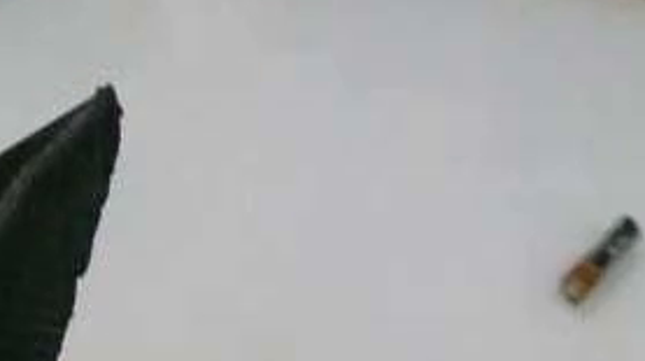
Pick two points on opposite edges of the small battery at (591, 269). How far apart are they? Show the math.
True size ≈ 4.3 cm
Opposite edges: (563, 298), (637, 224)
Apparent size = √((637 − 563)² + (298 − 224)²) = 105 px
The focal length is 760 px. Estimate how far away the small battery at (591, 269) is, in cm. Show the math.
Depth = focal length × true size / apparent size = 760 × 4.3 / 105 = 31.1 cm
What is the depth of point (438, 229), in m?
0.318
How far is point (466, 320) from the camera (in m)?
0.281
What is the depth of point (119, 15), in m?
0.478
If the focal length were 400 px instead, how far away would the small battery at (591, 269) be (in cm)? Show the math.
Depth = focal length × true size / apparent size = 400 × 4.3 / 105 = 16.4 cm
